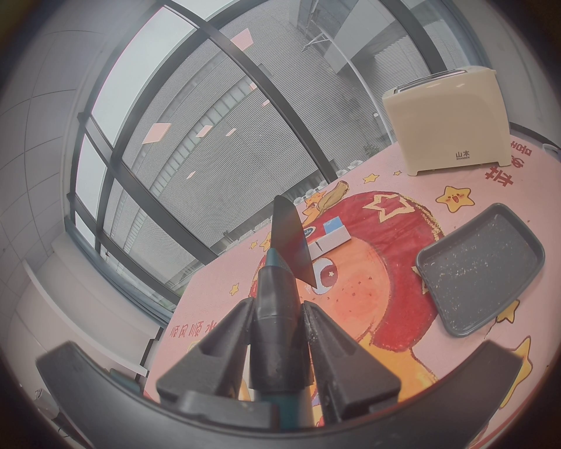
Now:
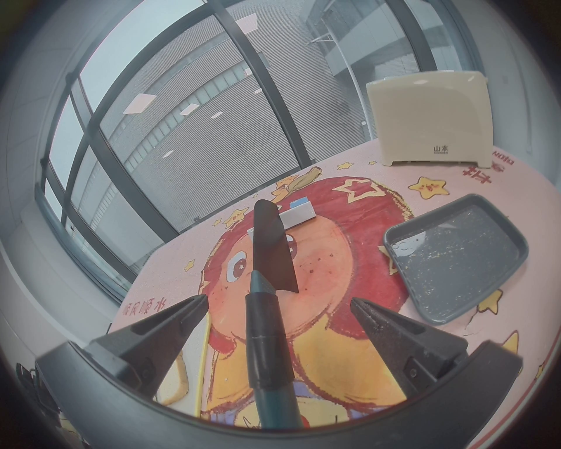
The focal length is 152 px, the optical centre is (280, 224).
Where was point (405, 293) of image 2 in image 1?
[435, 310]
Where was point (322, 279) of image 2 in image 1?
[364, 302]
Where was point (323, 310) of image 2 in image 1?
[366, 329]
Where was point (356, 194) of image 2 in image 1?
[386, 211]
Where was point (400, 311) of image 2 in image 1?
[429, 327]
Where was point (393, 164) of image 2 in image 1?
[418, 174]
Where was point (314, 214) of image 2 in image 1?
[349, 236]
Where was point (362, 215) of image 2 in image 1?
[394, 235]
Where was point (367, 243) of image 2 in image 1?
[402, 264]
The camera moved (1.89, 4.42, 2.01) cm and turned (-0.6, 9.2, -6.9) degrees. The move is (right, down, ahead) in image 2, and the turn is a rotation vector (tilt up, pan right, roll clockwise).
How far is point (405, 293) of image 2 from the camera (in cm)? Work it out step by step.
Same point in image 1: (435, 310)
Lens distortion: too large to triangulate
Estimated depth ≈ 10.1 cm
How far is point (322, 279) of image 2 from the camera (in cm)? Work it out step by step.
Same point in image 1: (364, 302)
Lens distortion: too large to triangulate
Estimated depth ≈ 15.3 cm
